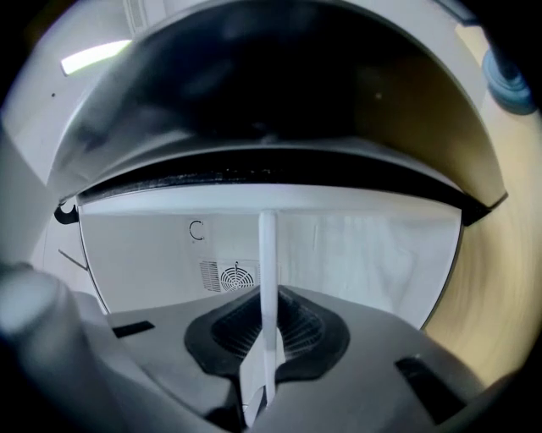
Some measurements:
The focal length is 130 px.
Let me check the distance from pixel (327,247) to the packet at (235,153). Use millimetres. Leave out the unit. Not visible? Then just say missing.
missing
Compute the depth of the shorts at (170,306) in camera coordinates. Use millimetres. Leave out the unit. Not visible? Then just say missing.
missing
Give a pixel on a vent, and its distance along the optical axis in millimetres. Not visible? Then just say missing.
(231,275), 279 mm
